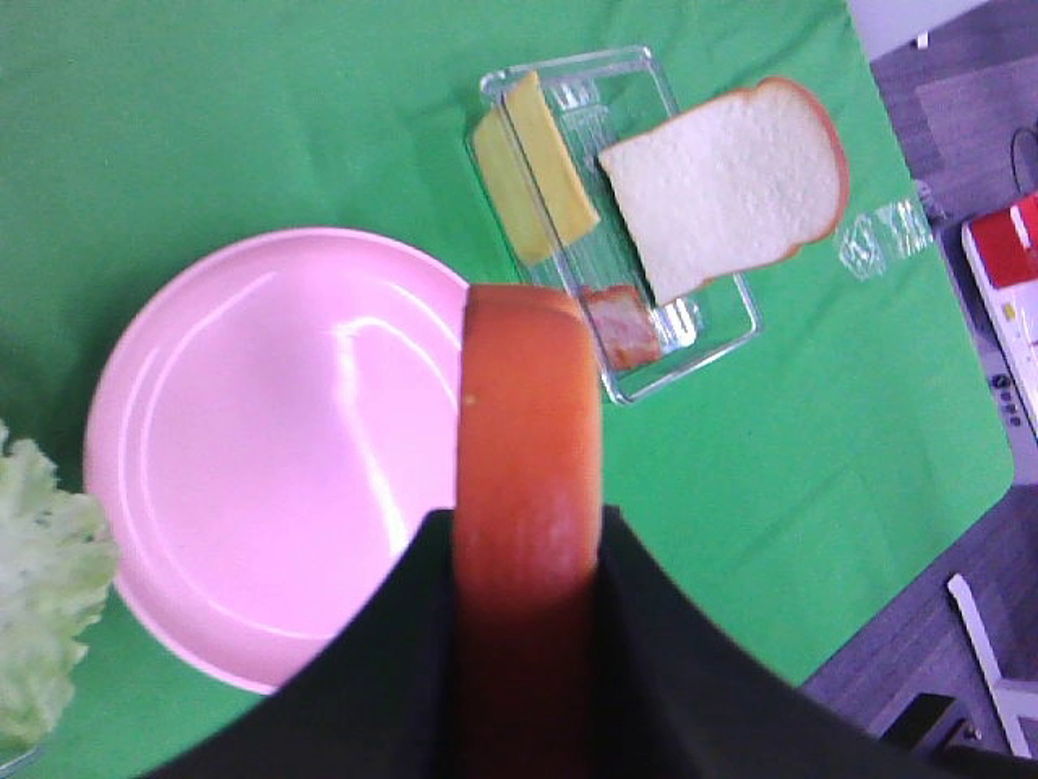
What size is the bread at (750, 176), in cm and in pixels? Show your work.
Actual span ~ 13.1 cm
Opposite edges: (628, 226), (838, 142)
Span in the image = sqrt((838 - 628)**2 + (226 - 142)**2) = 226 px
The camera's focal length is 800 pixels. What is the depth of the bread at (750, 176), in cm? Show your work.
Depth = focal length * actual span / span in the image = 800 * 13.1 / 226 = 46.4 cm
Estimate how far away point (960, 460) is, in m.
0.688
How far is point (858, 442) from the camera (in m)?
0.614
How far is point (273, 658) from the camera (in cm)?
33.7
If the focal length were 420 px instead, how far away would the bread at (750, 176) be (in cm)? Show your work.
Depth = focal length * actual span / span in the image = 420 * 13.1 / 226 = 24.3 cm
